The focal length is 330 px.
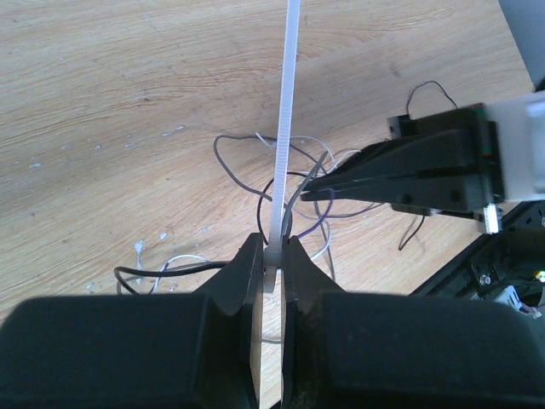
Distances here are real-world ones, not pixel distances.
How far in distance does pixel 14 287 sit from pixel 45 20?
24.0 cm

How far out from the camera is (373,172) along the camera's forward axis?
0.776 feet

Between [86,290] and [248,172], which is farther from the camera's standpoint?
[248,172]

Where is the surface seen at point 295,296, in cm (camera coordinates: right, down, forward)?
(0.5, 2.1, 7.9)

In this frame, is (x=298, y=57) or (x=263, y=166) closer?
(x=263, y=166)

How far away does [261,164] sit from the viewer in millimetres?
372

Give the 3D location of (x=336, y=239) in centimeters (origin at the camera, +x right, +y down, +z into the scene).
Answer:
(7.6, 4.1, 39.9)

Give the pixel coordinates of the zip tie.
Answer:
(286, 128)

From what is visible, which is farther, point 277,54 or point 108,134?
point 277,54

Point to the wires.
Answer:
[248,188]

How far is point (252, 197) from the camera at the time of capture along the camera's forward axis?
36.3 centimetres

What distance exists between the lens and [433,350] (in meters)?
0.031

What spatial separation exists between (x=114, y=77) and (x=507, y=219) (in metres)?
0.576

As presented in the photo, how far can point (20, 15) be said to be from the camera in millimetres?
296

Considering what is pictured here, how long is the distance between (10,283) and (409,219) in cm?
43.9

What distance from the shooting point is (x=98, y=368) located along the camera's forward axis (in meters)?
0.030

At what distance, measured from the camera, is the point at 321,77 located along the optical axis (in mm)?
418

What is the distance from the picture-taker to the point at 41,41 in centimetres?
29.9

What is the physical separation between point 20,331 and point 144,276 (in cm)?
30.0
